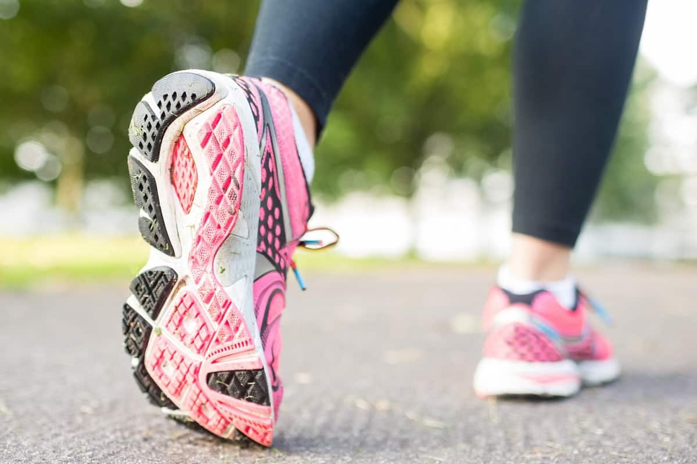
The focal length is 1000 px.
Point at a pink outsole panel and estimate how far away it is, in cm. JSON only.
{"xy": [209, 303], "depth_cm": 69.6}
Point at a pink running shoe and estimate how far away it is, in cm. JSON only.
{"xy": [215, 248], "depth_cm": 69.6}
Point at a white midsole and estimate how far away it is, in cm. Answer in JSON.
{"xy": [541, 377], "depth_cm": 91.5}
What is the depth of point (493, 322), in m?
0.96
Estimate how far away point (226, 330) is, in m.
0.69
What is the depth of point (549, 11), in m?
0.93
